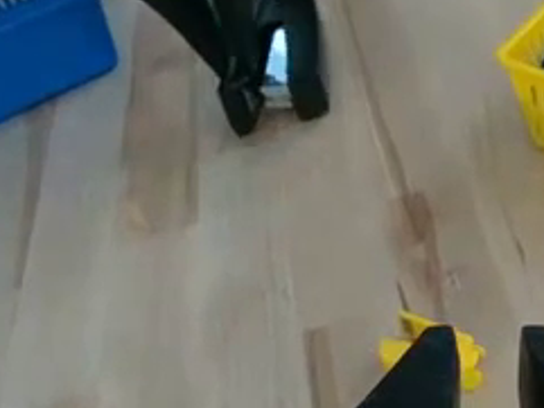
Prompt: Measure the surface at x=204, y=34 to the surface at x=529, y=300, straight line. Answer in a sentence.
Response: A string stretched from the surface at x=204, y=34 to the surface at x=529, y=300 would measure 8.2 inches.

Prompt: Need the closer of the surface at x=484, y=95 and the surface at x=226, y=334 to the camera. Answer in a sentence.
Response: The surface at x=484, y=95 and the surface at x=226, y=334 differ in depth, and the closer of them is the surface at x=226, y=334.

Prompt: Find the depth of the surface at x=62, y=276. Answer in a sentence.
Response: The estimated depth of the surface at x=62, y=276 from the camera is 14.9 inches.

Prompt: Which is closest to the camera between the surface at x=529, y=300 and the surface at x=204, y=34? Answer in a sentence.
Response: For the surface at x=529, y=300 versus the surface at x=204, y=34, closer to the camera is the surface at x=529, y=300.

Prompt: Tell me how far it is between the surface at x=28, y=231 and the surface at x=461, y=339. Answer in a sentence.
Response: The distance separating the surface at x=28, y=231 and the surface at x=461, y=339 is roughly 9.4 inches.

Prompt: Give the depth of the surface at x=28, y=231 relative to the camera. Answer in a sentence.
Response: Measured from the camera, the surface at x=28, y=231 is 16.1 inches away.

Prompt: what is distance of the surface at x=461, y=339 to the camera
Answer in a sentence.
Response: As far as I can tell, the surface at x=461, y=339 is 10.6 inches from the camera.

